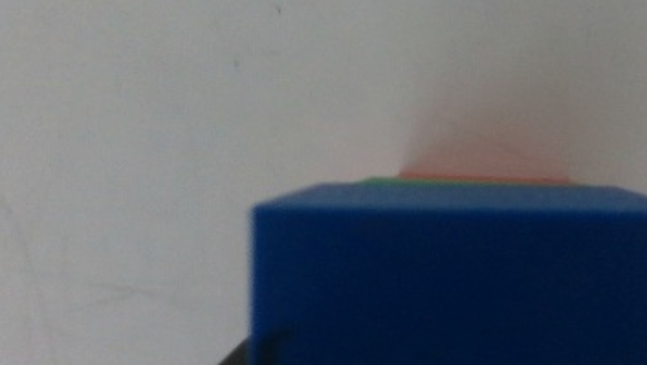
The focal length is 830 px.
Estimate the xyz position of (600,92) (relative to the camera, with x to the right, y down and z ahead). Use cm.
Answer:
(7.8, -2.5, 22.6)

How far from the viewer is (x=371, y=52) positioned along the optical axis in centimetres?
23.5

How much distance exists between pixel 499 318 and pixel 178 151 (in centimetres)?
16.2

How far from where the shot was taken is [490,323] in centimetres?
9.6

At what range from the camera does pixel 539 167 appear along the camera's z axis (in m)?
0.228

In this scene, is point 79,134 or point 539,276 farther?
point 79,134

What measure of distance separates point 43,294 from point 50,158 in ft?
0.129

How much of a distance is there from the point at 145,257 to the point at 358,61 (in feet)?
0.273

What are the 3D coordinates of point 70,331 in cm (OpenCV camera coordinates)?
(-7.2, 4.3, 25.1)

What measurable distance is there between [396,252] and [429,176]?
0.454 feet

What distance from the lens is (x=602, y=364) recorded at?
9.5 cm

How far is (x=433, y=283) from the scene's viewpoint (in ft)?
0.317

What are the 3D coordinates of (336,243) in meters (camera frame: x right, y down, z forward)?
(0.002, 0.007, 0.098)

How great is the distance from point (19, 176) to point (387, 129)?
0.350ft

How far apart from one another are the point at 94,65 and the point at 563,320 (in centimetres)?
18.3

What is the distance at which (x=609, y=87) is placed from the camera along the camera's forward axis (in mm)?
226

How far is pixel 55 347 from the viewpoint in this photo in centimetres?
25.2

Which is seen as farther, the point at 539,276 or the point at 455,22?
the point at 455,22

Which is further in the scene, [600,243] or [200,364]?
[200,364]

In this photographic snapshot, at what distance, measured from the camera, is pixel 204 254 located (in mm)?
244

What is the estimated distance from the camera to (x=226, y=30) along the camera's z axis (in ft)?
0.786
